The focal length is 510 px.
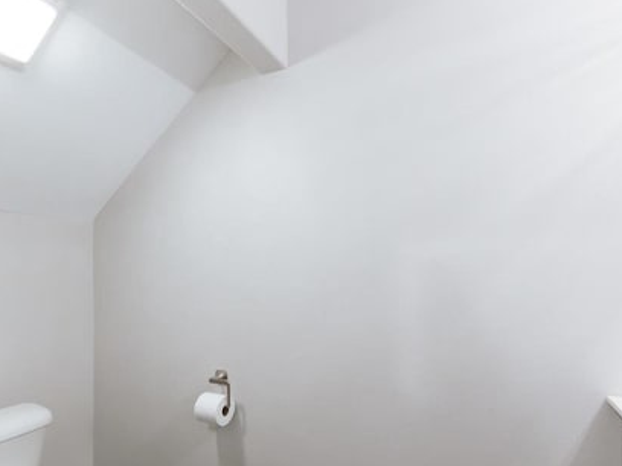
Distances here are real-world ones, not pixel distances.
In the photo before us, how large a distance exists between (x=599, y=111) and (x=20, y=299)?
7.45 ft

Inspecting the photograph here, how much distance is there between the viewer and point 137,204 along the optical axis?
235cm

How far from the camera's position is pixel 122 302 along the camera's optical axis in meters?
2.35

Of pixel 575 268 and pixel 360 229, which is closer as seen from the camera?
pixel 575 268

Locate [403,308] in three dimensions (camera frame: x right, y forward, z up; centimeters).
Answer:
(32, 173, -26)

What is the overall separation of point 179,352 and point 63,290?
64cm

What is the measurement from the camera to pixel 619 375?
4.79 feet

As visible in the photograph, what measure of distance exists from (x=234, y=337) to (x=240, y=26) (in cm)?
115

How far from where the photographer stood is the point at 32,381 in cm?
216

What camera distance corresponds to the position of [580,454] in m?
1.49

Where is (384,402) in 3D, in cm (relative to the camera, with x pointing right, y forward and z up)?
(26, 173, -59)

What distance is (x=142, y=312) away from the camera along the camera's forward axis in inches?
89.8

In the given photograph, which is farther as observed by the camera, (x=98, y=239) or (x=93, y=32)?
(x=98, y=239)

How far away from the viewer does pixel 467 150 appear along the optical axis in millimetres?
1689

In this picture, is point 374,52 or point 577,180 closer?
point 577,180

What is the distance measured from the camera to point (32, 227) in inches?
87.6

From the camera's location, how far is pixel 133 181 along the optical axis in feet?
7.80

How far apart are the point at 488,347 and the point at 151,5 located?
5.50 feet

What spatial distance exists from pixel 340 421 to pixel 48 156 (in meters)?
1.55

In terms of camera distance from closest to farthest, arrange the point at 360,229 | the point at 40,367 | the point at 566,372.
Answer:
the point at 566,372 < the point at 360,229 < the point at 40,367

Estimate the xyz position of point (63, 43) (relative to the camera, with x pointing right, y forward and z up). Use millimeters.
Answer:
(-865, 1830, 657)

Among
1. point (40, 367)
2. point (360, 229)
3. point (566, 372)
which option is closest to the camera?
point (566, 372)

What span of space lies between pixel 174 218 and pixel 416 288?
111 centimetres
